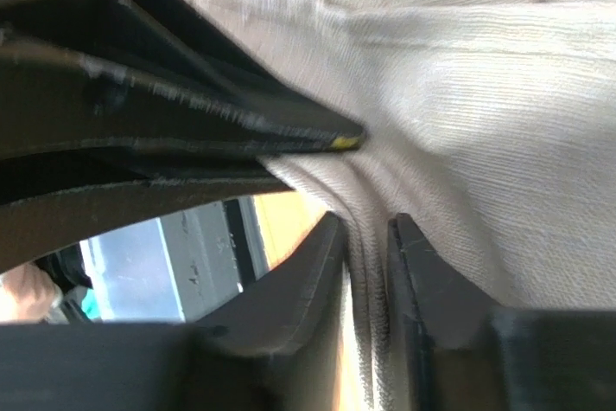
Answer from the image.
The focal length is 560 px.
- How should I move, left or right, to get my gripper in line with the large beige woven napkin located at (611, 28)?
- Confirmed: right.
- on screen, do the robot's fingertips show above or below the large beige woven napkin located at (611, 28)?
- The robot's fingertips appear below the large beige woven napkin located at (611, 28) in the 2D image.
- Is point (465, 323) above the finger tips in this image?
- No.
